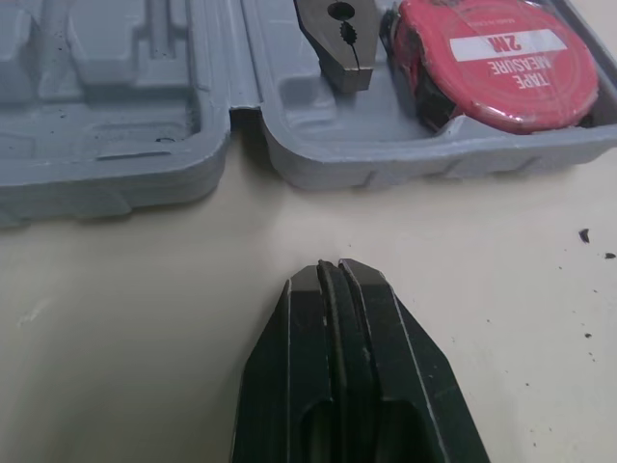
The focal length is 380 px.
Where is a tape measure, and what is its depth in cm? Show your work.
Location: (501, 60)
Endpoints: (401, 67), (595, 67)
Span in the image = 595 - 401 = 194 px
Real span ≈ 6.1 cm
Distance from the camera = focal length × real span / span in the image = 380 × 6.1 / 194 = 11.9 cm
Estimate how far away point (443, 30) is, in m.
0.12
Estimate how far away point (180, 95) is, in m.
0.10
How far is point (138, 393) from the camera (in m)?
0.08
